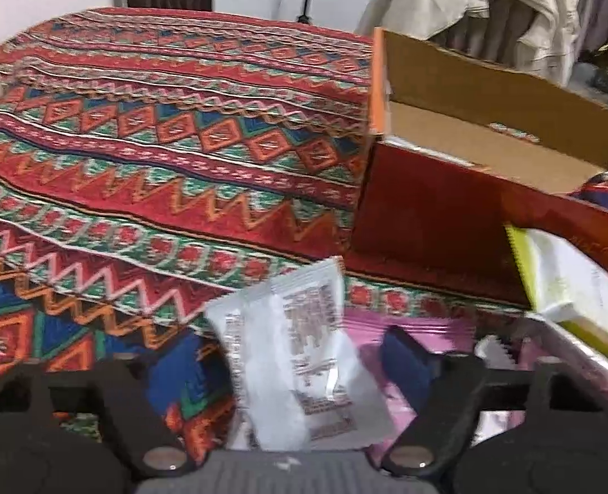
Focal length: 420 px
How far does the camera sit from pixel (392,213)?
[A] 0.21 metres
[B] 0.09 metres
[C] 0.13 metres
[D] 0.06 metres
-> [A] 0.21 metres
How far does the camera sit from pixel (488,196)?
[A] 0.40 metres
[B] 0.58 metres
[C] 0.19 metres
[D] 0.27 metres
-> [C] 0.19 metres
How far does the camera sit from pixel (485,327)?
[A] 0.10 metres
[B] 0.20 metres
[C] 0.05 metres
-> [B] 0.20 metres
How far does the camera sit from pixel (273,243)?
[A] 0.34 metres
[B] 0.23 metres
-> [B] 0.23 metres
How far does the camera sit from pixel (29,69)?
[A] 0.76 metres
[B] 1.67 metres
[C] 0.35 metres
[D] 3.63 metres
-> [C] 0.35 metres
